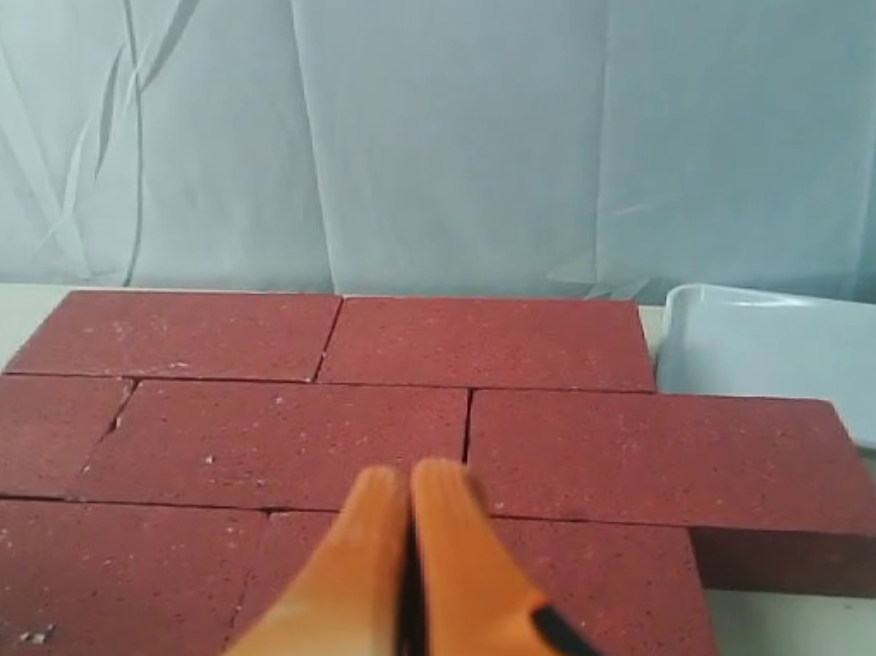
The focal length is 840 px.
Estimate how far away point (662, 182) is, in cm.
72.7
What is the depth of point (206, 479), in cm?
52.4
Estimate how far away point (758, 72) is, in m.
0.669
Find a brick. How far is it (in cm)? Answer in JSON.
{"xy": [433, 342], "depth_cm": 63.7}
